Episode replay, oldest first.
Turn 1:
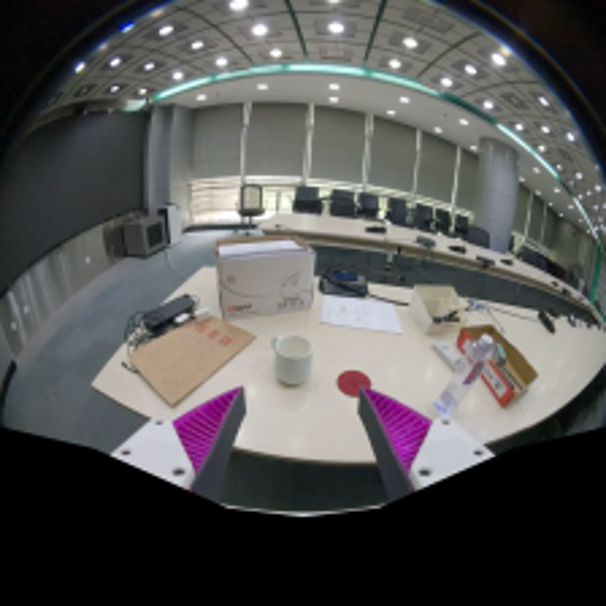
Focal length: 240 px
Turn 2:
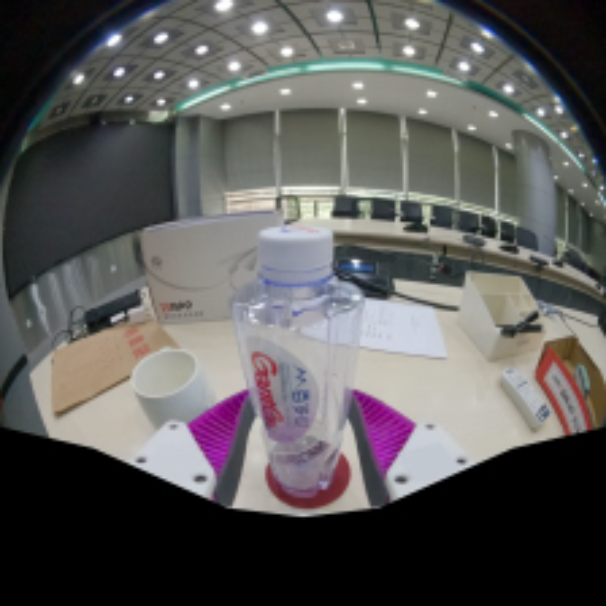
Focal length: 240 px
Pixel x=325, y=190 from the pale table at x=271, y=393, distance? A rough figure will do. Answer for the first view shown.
17 feet

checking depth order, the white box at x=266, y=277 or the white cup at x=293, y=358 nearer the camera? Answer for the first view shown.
The white cup

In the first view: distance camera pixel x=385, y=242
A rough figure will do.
6 feet

